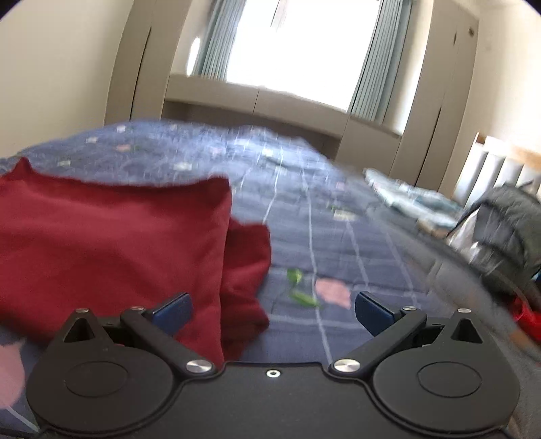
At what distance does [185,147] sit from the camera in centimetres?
71.2

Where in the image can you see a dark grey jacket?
(507,223)

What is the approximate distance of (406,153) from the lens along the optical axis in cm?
175.7

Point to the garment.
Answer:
[110,243]

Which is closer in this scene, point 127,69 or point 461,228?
point 461,228

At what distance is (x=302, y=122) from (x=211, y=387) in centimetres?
185.9

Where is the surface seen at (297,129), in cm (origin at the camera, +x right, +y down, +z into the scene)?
(17.9, -78.4, 178.8)

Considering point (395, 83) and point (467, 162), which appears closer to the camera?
point (467, 162)

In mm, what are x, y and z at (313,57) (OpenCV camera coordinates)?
(357, -1603, 1876)

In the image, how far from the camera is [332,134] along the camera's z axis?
1728 millimetres

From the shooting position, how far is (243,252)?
0.817ft

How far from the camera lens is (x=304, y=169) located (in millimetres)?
737

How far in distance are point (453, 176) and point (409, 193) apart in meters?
1.151

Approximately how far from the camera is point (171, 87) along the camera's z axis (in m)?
1.552

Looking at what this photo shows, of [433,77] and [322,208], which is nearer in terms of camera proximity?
[322,208]

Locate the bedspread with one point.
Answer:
(338, 243)

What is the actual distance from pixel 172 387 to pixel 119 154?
636 millimetres

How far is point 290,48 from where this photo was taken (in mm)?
1846

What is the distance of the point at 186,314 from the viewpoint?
0.121 meters

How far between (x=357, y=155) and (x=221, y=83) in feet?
3.763
